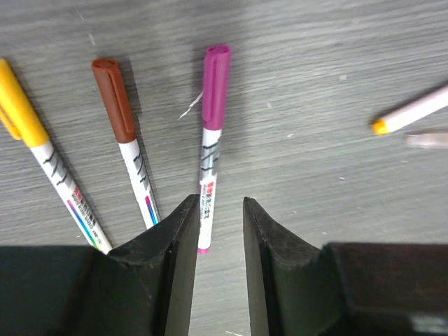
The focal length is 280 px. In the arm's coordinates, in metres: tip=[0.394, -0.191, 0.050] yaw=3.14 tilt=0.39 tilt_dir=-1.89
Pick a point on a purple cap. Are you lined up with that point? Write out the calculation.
Purple cap: pixel (217, 61)
Going straight down, the gripper lands at: (216, 179)
Offset right in the image ≈ 0.000 m
Offset up in the image ≈ 0.070 m
Image right, in the arm's axes = (cos(yaw), sin(yaw)) = (cos(3.14), sin(3.14)) = (-1.000, 0.002)
Image up, in the arm's axes = (-sin(yaw), cos(yaw)) = (-0.002, -1.000)
Move = offset right * image right + offset up * image up = 0.000 * (-1.000, 0.002) + 0.070 * (-0.002, -1.000) = (0.000, -0.070) m
New position = tip + move = (0.394, -0.191) + (0.000, -0.070) = (0.394, -0.261) m
Distance to move = sqrt(0.000^2 + (-0.070)^2) = 0.070 m
Lined up (within 0.02 m)? 0.070 >= 0.02, so no
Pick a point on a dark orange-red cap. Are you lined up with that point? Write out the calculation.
Dark orange-red cap: pixel (106, 69)
Going straight down, the gripper lands at: (216, 179)
Offset right in the image ≈ -0.051 m
Offset up in the image ≈ 0.066 m
Image right, in the arm's axes = (cos(yaw), sin(yaw)) = (cos(3.14), sin(3.14)) = (-1.000, 0.002)
Image up, in the arm's axes = (-sin(yaw), cos(yaw)) = (-0.002, -1.000)
Move = offset right * image right + offset up * image up = -0.051 * (-1.000, 0.002) + 0.066 * (-0.002, -1.000) = (0.051, -0.066) m
New position = tip + move = (0.394, -0.191) + (0.051, -0.066) = (0.445, -0.257) m
Distance to move = sqrt(0.051^2 + (-0.066)^2) = 0.083 m
Lined up (within 0.02 m)? 0.083 >= 0.02, so no
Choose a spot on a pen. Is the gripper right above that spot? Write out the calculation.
Pen: pixel (19, 118)
Going straight down, the gripper lands at: (216, 179)
Offset right in the image ≈ -0.097 m
Offset up in the image ≈ 0.043 m
Image right, in the arm's axes = (cos(yaw), sin(yaw)) = (cos(3.14), sin(3.14)) = (-1.000, 0.002)
Image up, in the arm's axes = (-sin(yaw), cos(yaw)) = (-0.002, -1.000)
Move = offset right * image right + offset up * image up = -0.097 * (-1.000, 0.002) + 0.043 * (-0.002, -1.000) = (0.097, -0.043) m
New position = tip + move = (0.394, -0.191) + (0.097, -0.043) = (0.491, -0.234) m
Distance to move = sqrt(0.097^2 + (-0.043)^2) = 0.106 m
Lined up (within 0.02 m)? 0.106 >= 0.02, so no
